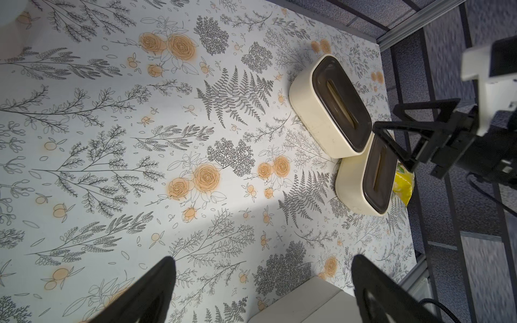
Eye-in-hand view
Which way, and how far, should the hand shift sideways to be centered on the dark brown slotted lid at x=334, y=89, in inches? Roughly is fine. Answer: 6 inches to the right, roughly.
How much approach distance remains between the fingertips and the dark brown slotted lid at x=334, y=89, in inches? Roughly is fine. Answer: The dark brown slotted lid at x=334, y=89: 13 inches.
